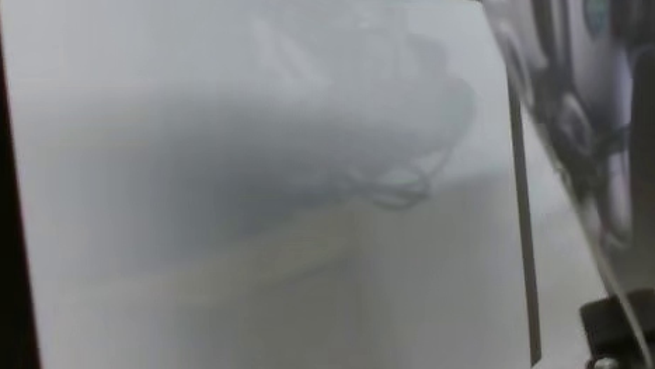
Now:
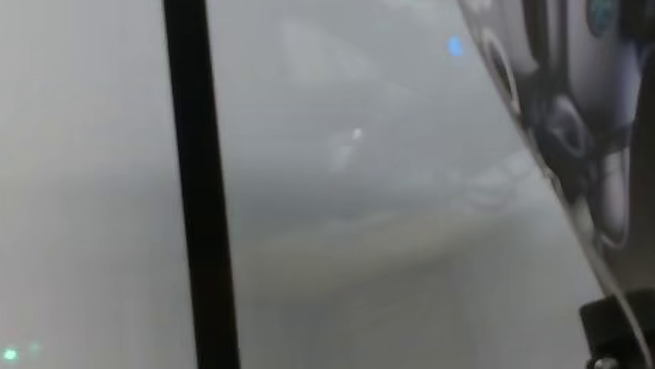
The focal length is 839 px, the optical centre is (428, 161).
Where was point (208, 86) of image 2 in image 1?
[0, 105]
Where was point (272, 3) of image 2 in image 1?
out of view
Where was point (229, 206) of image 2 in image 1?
[37, 270]
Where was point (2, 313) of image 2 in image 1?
out of view
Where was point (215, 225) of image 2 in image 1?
[15, 298]
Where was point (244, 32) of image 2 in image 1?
[56, 31]
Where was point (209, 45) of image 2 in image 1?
[1, 49]
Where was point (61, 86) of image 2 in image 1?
out of view
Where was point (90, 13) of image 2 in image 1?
out of view
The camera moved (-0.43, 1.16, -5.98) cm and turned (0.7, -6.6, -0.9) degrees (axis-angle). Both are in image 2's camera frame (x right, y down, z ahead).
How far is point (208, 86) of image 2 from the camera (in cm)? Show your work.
Same point in image 1: (0, 105)
Lens distortion: small
With the camera's turn undone = (0, 105) rotated by (-0.7, 6.6, 0.9) degrees = (117, 112)
Shift in x = 117 - 208 = -91 px
Pixels from centre = 117 - 428 = -311 px
Depth = (focal length × move right - pixels from centre × move ahead) / shift = (839 × (-0.43) - (-311) × (-5.98)) / (-91) = (-360.77 - 1859.78) / (-91) = -2220.55 / (-91) = 24.4 cm
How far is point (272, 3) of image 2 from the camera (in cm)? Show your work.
Same point in image 1: out of view, so can't triangulate
Estimated depth ≈ 27.3 cm
